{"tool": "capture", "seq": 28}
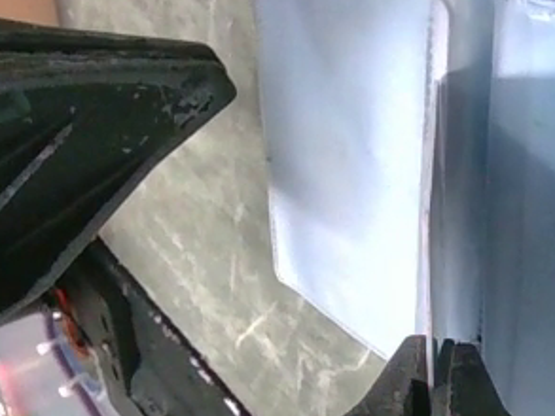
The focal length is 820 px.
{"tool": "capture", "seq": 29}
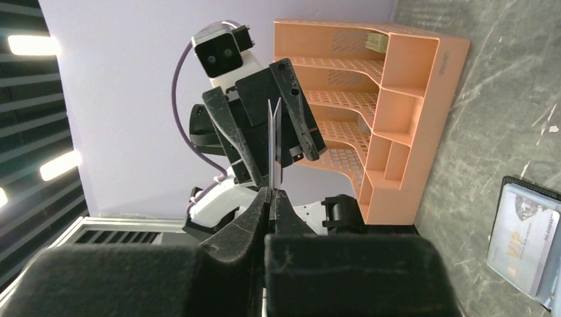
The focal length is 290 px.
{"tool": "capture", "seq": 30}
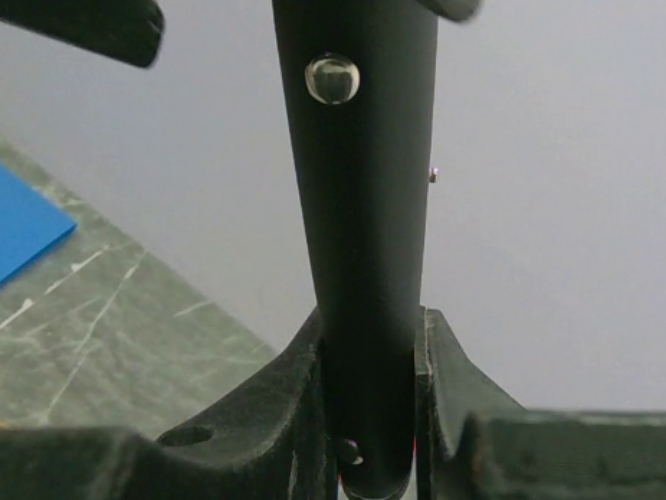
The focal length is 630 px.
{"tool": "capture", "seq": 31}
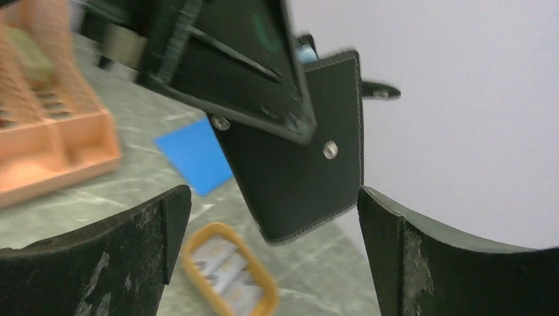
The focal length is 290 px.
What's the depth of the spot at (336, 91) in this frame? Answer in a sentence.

It's roughly 14.6 cm from the lens.

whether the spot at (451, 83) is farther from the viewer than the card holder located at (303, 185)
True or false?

true

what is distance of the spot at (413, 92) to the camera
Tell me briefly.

58.6 cm or so.

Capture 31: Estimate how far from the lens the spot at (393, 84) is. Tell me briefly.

60.1 cm.

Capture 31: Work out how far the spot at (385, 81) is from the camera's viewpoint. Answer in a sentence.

The spot at (385, 81) sits about 60.9 cm away.

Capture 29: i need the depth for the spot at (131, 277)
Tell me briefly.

Maybe 3.2 cm.

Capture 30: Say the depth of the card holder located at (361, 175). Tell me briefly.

Close to 8.8 cm.

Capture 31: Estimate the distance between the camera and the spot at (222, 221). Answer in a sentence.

I'd estimate 59.1 cm.

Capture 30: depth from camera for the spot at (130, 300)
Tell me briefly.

Close to 68.1 cm.

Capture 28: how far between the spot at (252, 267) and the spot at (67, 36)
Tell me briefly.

10.1 cm or so.

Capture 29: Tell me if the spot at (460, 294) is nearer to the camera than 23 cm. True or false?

false

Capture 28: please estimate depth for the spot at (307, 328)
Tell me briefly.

About 25.7 cm from the camera.

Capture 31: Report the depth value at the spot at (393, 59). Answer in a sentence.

I'd say 58.6 cm.

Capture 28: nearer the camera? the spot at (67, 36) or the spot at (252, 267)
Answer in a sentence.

The spot at (67, 36) is closer.

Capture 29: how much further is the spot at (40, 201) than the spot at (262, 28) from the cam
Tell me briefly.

Roughly 205.8 cm farther from the camera.

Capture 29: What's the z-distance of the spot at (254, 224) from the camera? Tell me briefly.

Somewhere near 9.4 cm.

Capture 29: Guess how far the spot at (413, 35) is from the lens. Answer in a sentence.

I'd say 40.5 cm.

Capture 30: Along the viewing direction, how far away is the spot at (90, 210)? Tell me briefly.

Roughly 73.9 cm from the viewpoint.

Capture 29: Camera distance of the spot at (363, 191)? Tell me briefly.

Looks like 56.2 cm.

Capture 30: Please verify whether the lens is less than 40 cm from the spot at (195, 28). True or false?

false

